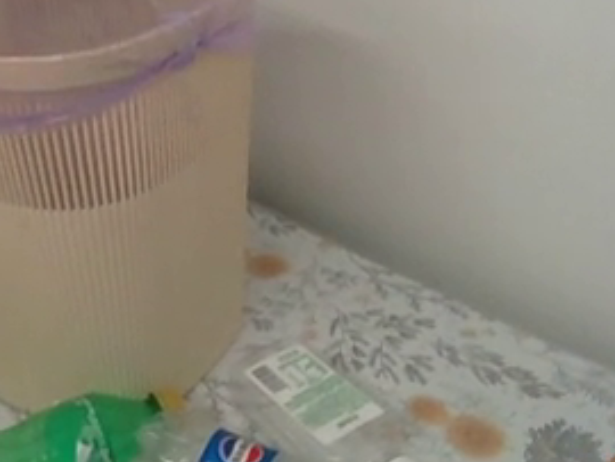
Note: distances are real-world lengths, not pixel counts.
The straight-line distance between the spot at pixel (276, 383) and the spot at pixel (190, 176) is 0.162 meters.
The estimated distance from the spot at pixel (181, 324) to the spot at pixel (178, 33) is 0.221 meters.
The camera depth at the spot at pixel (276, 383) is 0.644 meters.
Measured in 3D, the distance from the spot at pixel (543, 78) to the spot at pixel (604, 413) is 0.254 meters.
